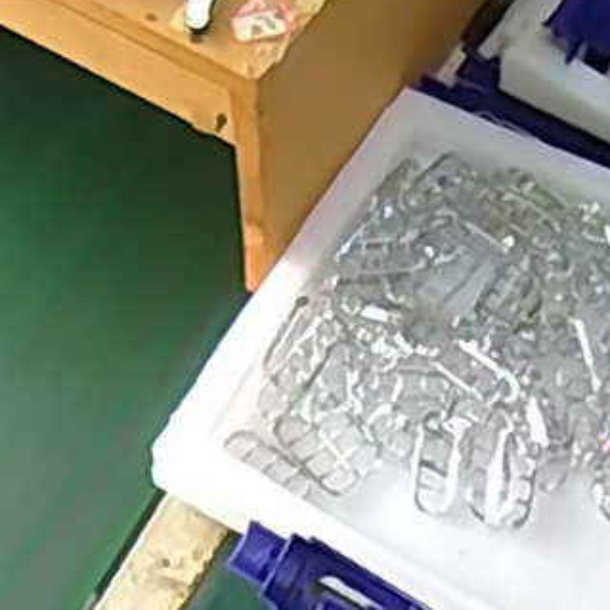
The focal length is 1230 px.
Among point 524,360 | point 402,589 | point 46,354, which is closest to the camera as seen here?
point 402,589

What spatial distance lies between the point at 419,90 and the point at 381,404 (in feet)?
0.714

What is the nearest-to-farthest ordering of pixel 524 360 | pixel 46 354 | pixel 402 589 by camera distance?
pixel 402 589 < pixel 524 360 < pixel 46 354

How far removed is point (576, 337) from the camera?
683 millimetres

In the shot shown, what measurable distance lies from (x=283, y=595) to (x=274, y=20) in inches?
10.72

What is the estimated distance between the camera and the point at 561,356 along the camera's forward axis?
2.222 ft

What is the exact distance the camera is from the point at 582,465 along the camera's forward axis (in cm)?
64.9

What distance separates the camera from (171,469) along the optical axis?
2.117ft

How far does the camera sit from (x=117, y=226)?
809 millimetres

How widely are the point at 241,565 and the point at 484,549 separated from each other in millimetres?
126

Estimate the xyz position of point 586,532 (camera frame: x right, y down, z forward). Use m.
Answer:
(0.141, 0.114, 0.639)

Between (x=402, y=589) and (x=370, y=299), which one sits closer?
(x=402, y=589)

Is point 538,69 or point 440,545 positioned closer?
point 440,545

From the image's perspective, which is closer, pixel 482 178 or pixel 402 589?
pixel 402 589

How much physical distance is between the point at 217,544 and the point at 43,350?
0.615ft

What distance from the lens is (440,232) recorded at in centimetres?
71.9

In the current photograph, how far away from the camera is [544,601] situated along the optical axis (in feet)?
2.049

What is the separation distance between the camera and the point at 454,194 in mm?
733

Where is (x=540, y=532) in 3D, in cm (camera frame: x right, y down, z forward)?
(11.8, 11.4, 63.7)

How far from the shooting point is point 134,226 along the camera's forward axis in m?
0.812

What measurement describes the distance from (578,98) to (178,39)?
0.268m

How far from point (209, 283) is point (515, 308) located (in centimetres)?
21.5

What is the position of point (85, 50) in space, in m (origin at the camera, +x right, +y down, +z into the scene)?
(-0.114, -0.131, 0.620)
